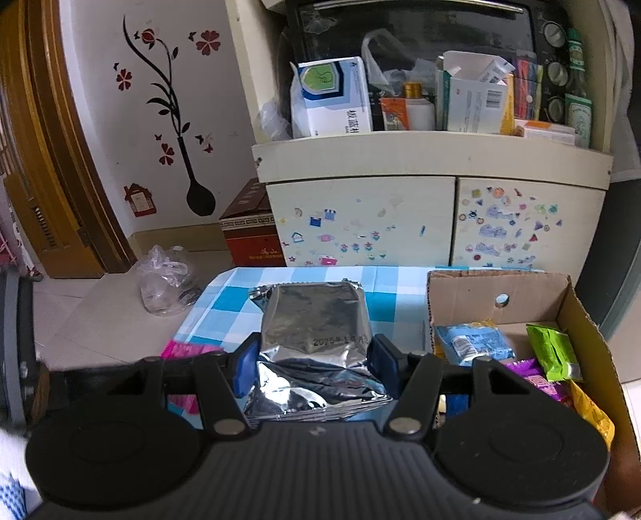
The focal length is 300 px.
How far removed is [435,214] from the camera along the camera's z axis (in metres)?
0.381

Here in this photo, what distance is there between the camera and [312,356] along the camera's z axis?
0.123 meters

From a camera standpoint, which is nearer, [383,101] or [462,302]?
[462,302]

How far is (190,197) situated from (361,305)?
3.448 feet

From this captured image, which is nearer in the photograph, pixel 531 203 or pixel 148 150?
pixel 531 203

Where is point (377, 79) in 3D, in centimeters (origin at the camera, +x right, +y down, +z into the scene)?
(8.8, -27.6, 36.5)

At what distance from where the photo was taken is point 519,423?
0.049 m

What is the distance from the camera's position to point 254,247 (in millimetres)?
704

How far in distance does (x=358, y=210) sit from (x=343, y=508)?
392 millimetres

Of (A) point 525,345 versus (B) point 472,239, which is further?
(B) point 472,239

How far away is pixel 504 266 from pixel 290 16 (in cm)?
49.8

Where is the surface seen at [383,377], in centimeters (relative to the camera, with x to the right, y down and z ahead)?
(2.6, 4.2, 11.0)

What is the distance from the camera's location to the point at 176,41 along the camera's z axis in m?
0.666

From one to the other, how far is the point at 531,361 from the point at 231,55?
38.51 inches

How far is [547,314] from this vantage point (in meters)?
0.285

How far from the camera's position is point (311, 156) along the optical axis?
1.217 feet

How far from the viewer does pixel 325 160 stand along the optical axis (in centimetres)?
37.0

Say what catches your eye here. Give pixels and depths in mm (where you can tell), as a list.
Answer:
- cream cabinet [401,216]: 396 mm
- cardboard box [586,322]
- silver foil packet [313,332]: 133 mm
- blue packet [473,342]: 259 mm
